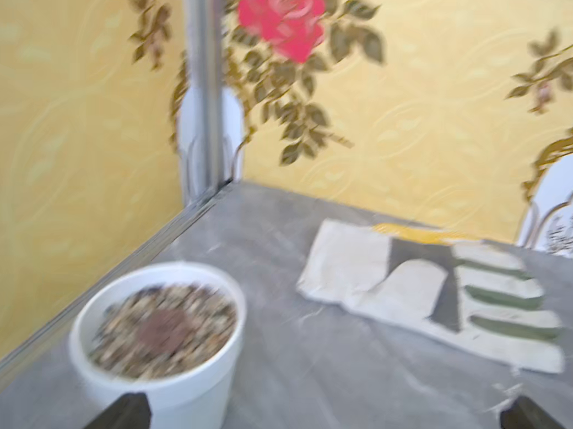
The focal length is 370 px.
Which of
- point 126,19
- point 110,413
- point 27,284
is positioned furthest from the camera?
point 126,19

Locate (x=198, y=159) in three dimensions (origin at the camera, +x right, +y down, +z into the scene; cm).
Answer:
(-13.4, -8.1, 58.6)

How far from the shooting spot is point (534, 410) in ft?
0.263

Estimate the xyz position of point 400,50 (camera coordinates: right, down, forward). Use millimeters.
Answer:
(150, -200, 465)

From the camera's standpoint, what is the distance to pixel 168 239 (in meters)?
0.470

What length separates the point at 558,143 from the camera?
0.443 metres

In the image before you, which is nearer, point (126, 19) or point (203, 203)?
point (126, 19)

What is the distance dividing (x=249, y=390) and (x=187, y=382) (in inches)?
4.28

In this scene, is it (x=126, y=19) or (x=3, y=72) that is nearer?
(x=3, y=72)

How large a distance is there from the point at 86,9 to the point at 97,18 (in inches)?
0.54

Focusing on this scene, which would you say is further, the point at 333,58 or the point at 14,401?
the point at 333,58

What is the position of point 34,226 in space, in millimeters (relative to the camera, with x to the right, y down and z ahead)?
(-229, 10, 361)

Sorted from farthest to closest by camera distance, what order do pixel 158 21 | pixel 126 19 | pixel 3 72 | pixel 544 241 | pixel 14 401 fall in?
1. pixel 544 241
2. pixel 158 21
3. pixel 126 19
4. pixel 3 72
5. pixel 14 401

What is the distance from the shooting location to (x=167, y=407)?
198 millimetres

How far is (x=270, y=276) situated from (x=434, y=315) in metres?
0.172

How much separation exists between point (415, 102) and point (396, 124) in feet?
0.122

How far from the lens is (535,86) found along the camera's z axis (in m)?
0.428

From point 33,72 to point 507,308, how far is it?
48.2cm

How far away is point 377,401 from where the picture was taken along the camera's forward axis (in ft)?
0.928

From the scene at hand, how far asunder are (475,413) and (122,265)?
1.286ft

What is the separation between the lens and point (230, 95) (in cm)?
57.0

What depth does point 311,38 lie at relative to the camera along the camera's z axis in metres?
0.496

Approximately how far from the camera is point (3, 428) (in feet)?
0.858
